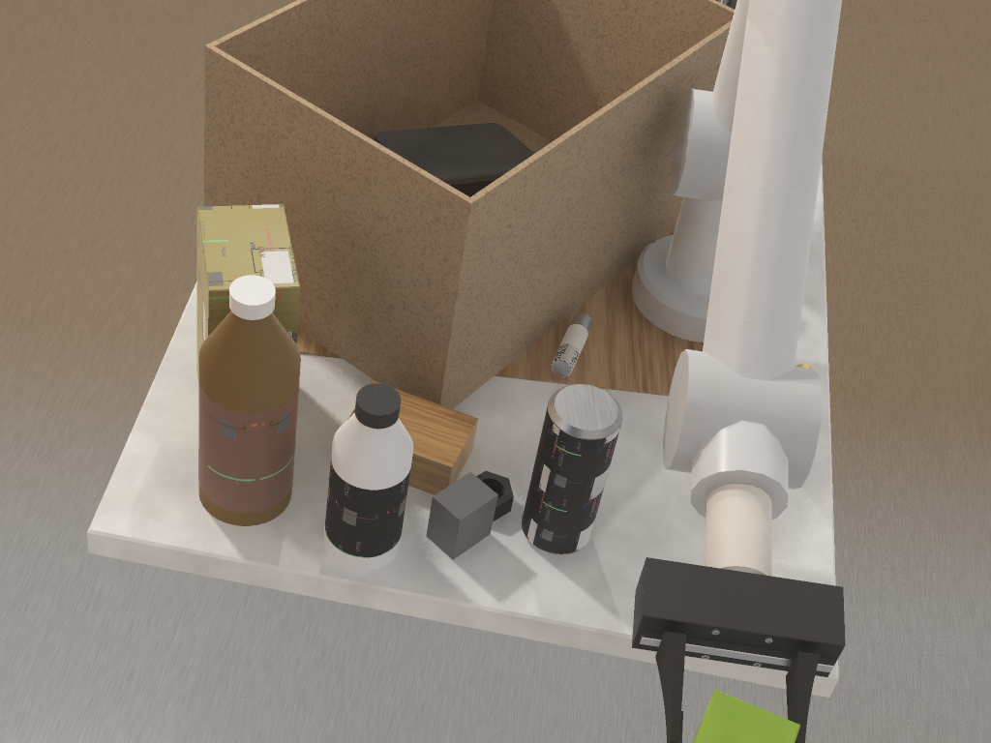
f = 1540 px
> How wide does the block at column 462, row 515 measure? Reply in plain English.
It measures about 6.0 cm.
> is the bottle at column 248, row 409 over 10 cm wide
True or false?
false
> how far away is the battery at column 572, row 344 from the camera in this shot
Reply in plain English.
Close to 128.6 cm.
